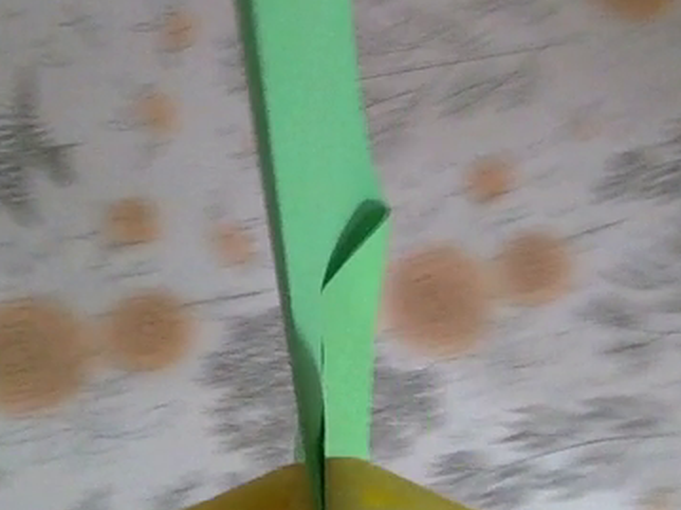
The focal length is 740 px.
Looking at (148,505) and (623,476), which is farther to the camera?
(623,476)

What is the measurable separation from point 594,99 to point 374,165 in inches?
3.98

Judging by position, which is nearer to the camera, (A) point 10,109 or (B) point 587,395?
(A) point 10,109

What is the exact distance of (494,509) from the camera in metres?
0.27

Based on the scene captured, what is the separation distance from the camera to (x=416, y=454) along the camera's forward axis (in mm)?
270

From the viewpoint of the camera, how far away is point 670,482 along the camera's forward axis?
0.29 meters

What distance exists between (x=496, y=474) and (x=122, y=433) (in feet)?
0.44

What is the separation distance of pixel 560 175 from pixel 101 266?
182 millimetres

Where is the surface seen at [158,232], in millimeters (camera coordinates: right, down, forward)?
(-66, -8, 266)

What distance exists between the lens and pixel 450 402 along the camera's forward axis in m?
0.28

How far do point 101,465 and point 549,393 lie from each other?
0.539 ft

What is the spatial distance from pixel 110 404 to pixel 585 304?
182mm

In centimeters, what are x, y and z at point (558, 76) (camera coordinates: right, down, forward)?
(9.1, -7.5, 30.9)

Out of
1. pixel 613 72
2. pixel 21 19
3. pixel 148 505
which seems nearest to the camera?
pixel 148 505

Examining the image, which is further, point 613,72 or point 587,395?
point 613,72

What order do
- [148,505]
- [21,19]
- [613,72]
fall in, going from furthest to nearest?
1. [613,72]
2. [21,19]
3. [148,505]

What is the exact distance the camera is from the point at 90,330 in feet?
0.84

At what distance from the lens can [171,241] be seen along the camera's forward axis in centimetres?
26.6

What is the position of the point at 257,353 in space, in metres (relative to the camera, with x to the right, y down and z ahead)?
(-0.030, 0.035, 0.266)

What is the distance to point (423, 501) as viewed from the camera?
80mm

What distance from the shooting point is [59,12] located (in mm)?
273

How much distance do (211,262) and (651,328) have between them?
174mm

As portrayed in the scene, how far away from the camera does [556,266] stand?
29.3 cm
